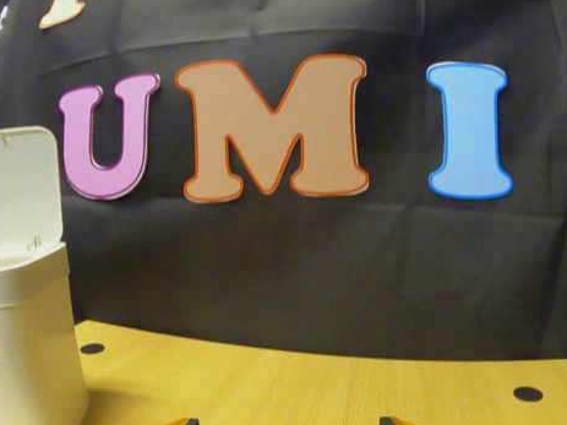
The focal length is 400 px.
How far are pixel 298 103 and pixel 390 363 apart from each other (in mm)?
568

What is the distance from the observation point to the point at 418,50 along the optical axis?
65.8 cm

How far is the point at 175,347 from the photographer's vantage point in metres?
0.750

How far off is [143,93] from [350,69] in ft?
1.374

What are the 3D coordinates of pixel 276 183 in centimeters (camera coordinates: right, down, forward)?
(-1.3, -6.3, 73.9)

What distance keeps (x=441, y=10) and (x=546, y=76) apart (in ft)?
0.781

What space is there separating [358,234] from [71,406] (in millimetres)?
564

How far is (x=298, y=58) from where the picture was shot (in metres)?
0.709

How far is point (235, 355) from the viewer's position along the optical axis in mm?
718

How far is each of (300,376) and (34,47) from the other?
111.5cm

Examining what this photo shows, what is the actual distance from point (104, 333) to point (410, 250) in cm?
67.3

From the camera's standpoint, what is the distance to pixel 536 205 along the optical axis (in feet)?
2.054

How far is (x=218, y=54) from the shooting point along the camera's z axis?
2.449ft

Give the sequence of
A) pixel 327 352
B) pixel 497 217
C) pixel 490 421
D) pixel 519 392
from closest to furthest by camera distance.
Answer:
pixel 490 421, pixel 519 392, pixel 497 217, pixel 327 352

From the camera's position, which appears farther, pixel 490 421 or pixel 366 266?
pixel 366 266

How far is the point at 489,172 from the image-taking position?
2.118 feet

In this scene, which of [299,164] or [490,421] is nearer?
[490,421]

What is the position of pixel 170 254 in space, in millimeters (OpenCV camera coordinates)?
(-231, 91, 804)

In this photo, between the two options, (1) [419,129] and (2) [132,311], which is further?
(2) [132,311]

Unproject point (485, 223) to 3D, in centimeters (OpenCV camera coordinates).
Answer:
(35.6, 0.9, 65.4)

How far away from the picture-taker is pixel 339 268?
0.725 metres

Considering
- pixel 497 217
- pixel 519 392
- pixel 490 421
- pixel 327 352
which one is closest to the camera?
pixel 490 421

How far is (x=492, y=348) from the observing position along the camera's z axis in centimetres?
66.5
